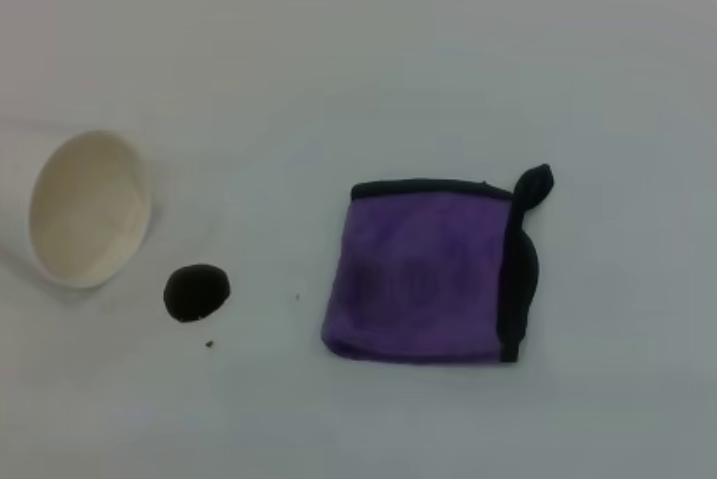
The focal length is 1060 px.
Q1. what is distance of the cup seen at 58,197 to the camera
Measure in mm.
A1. That's 592 millimetres.

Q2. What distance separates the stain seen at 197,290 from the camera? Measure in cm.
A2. About 61.2 centimetres from the camera.

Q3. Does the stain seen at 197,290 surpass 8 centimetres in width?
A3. No.

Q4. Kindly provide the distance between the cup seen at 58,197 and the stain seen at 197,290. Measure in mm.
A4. Best guess: 90 millimetres.

